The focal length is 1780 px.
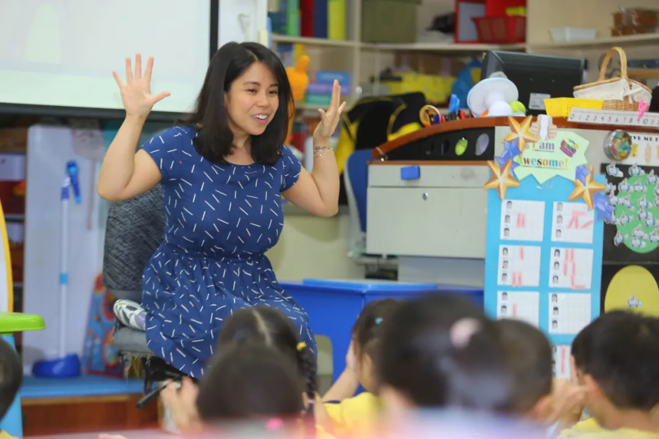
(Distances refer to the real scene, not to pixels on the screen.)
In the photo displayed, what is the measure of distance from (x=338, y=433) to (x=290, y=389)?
118cm

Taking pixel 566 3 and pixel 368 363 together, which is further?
pixel 566 3

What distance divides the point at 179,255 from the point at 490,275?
81 cm

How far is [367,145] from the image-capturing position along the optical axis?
682cm

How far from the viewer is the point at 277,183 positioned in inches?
162

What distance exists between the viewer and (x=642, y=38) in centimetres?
788

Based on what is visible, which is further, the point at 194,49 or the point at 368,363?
the point at 194,49

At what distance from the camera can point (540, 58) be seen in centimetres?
521

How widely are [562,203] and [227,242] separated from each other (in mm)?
1016

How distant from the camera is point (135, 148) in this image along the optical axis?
3662 mm

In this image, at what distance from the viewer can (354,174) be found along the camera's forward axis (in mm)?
6055

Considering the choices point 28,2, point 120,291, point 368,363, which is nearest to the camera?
point 368,363

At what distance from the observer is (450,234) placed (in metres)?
4.68

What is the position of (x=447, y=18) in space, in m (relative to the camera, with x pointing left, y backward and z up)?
(-0.60, -9.11, 1.03)

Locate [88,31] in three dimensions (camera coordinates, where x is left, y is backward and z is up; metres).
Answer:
(0.74, -5.49, 0.58)

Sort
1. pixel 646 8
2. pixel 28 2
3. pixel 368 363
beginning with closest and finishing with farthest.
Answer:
1. pixel 368 363
2. pixel 28 2
3. pixel 646 8

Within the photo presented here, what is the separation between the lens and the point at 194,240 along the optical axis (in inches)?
153

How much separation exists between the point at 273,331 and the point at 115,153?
3.72 ft

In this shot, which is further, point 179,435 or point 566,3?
point 566,3

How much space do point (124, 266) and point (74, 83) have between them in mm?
1050

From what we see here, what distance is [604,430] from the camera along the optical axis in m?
2.57

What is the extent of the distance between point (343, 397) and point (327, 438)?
1.23 m

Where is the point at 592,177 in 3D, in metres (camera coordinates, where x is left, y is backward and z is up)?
(-0.67, -4.55, 0.11)
